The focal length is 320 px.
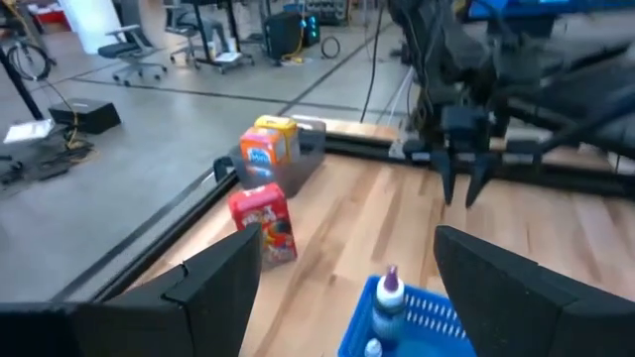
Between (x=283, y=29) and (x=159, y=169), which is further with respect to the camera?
(x=283, y=29)

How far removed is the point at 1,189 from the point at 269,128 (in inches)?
120.74

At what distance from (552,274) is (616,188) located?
69.4cm

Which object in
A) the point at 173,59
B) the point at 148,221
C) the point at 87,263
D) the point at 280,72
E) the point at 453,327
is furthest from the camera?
the point at 173,59

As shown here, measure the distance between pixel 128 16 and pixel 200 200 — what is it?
5.032 meters

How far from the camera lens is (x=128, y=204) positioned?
225.9 centimetres

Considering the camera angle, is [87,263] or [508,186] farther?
[87,263]

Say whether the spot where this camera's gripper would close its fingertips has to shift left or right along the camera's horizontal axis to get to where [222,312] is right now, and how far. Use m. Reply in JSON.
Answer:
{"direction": "left", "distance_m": 0.033}

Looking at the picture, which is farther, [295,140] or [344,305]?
[295,140]

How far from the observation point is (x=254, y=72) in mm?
4468

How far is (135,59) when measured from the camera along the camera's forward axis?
15.709 feet

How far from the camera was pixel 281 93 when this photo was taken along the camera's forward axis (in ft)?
12.237

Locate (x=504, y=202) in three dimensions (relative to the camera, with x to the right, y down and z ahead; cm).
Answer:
(33.7, 4.1, 58.4)

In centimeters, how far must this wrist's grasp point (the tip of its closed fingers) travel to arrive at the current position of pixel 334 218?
47.5

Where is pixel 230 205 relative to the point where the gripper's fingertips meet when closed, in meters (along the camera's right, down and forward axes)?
(-0.129, 0.014, 0.318)

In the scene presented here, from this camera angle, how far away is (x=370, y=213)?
0.586 metres

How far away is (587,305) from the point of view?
2.26 inches

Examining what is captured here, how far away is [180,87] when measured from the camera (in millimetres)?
4220

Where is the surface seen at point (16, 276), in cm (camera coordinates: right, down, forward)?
(-169.8, 53.5, 178.1)

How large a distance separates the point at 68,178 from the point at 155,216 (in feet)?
3.606

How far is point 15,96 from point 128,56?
1.406m

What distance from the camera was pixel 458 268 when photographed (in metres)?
0.091

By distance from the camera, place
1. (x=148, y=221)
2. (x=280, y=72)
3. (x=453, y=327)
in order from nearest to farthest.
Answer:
(x=453, y=327)
(x=148, y=221)
(x=280, y=72)

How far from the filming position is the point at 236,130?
10.186ft

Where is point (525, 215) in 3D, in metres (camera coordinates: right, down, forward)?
(0.356, 0.061, 0.553)

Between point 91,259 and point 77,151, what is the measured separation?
1.602m

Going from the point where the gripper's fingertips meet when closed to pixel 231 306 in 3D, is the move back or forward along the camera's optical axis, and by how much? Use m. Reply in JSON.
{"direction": "back", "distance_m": 0.031}
